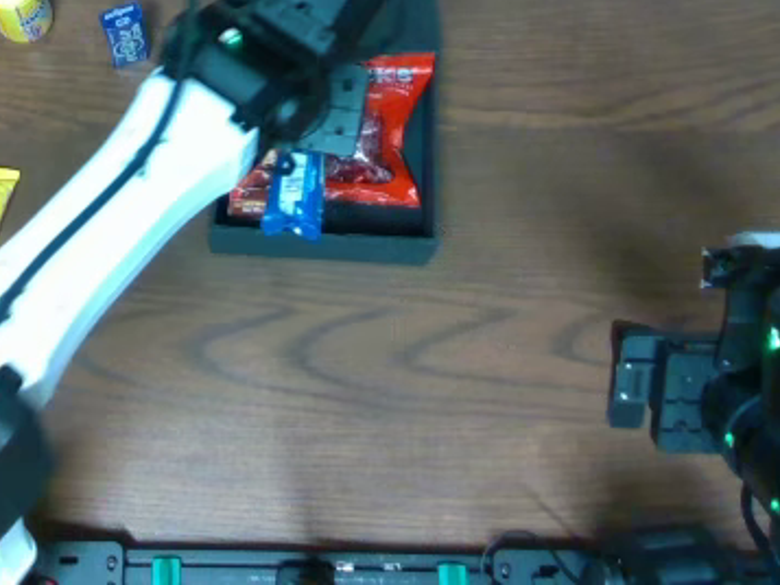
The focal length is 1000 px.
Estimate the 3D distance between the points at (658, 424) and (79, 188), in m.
0.361
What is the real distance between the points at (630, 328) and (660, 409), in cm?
4.8
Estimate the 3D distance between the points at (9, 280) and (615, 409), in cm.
37.6
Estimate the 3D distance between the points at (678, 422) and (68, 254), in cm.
36.6
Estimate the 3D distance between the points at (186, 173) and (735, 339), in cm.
33.7
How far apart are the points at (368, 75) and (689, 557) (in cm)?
39.5
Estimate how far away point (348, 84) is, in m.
0.687
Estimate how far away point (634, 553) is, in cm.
68.6
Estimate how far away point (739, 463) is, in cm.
52.3
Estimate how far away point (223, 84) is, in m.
0.510
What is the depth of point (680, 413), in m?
0.575
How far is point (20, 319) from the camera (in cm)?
44.3
